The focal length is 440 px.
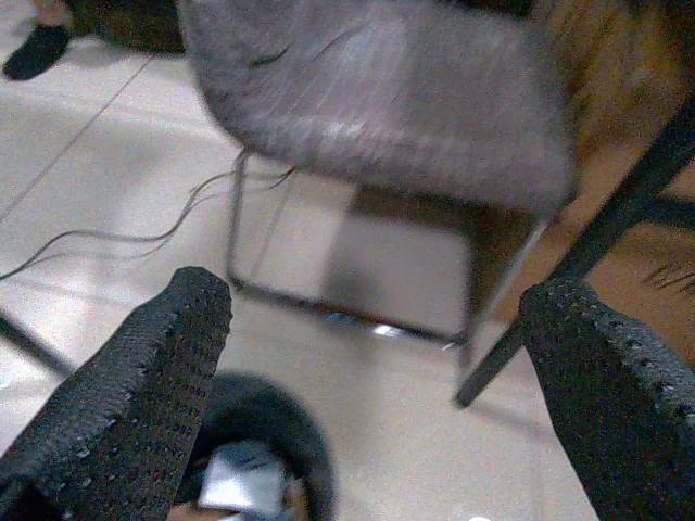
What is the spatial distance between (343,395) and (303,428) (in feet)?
0.876

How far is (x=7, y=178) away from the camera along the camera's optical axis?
3.188 feet

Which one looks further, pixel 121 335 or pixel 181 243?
pixel 181 243

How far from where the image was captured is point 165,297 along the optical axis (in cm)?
8.1

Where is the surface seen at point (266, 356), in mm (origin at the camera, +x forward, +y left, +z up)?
(800, 149, -185)

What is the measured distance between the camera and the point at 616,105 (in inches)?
19.52

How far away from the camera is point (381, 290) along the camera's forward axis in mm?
900

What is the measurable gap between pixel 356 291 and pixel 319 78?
1.446ft

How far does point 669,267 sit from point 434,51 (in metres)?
0.461

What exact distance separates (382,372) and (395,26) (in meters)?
0.584

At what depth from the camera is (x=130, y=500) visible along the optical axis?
6.2 cm

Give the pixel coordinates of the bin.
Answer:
(262, 434)

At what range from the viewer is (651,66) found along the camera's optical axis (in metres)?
0.460

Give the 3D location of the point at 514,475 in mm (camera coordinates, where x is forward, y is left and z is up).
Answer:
(714, -271, -361)

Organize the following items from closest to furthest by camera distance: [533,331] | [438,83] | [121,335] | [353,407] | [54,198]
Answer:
[121,335] → [533,331] → [438,83] → [353,407] → [54,198]

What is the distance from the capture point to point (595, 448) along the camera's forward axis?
0.074 metres

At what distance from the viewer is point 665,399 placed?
2.41 inches

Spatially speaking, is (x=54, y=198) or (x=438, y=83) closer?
(x=438, y=83)
